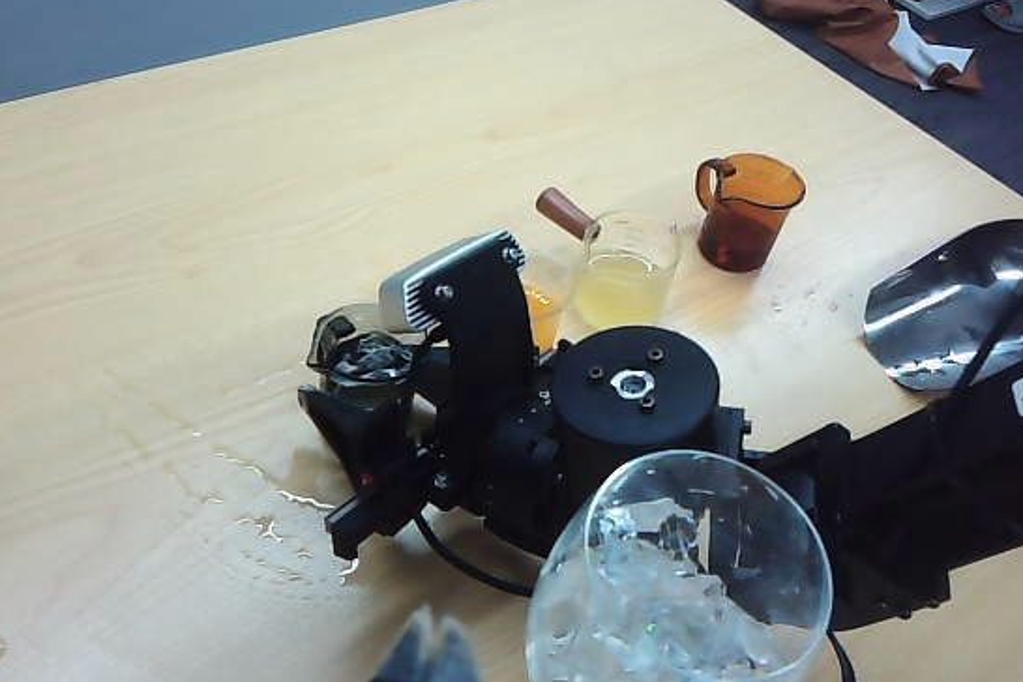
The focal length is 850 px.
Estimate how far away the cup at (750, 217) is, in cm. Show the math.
True size: about 8.0 cm
Opposite edges: (750, 154), (750, 270)
Size in the image = 270 - 154 = 116 px
Distance = focal length * true size / size in the image = 850 * 8.0 / 116 = 58.6 cm
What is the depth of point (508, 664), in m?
0.394
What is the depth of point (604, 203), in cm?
63.0
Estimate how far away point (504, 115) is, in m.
0.692
